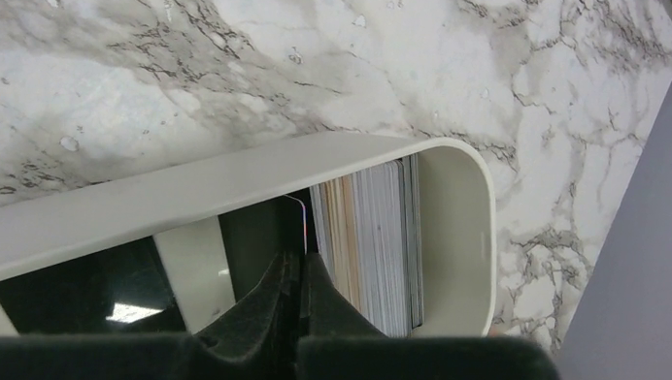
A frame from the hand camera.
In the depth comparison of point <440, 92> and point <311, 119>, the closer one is point <311, 119>.
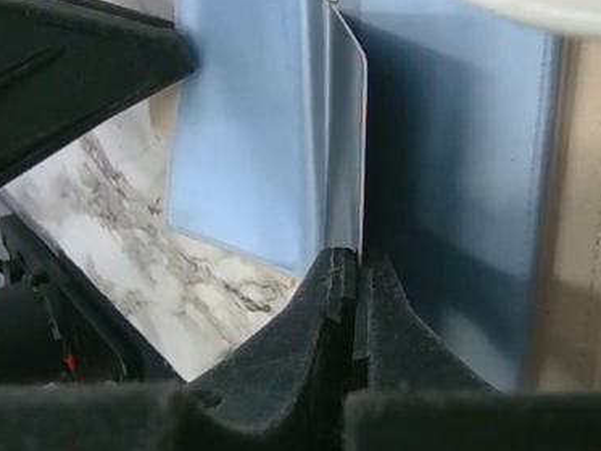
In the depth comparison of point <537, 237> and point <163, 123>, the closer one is point <537, 237>.
